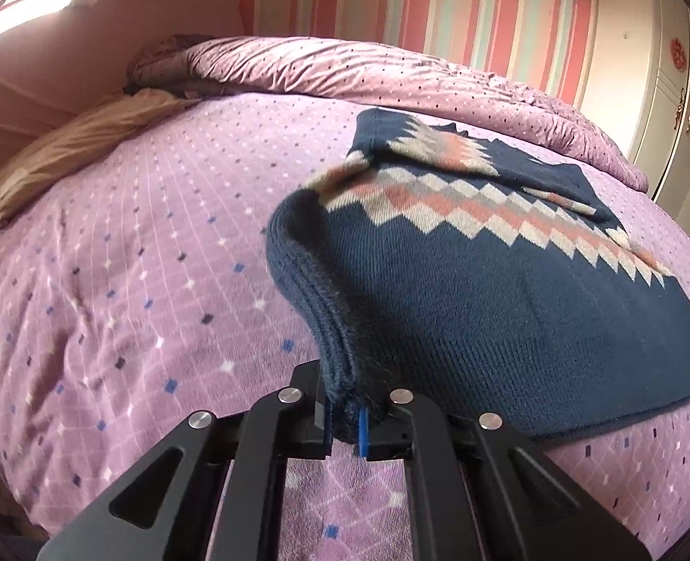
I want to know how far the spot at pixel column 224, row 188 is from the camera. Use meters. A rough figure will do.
0.28 meters
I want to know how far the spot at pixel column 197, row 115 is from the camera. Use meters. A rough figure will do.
0.56 meters
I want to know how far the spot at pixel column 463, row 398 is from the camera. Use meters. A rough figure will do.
0.14 meters
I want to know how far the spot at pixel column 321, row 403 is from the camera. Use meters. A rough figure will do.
0.08 meters
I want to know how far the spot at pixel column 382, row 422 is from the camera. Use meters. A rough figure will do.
0.07 meters
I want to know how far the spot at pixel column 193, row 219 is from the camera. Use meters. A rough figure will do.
0.24 meters
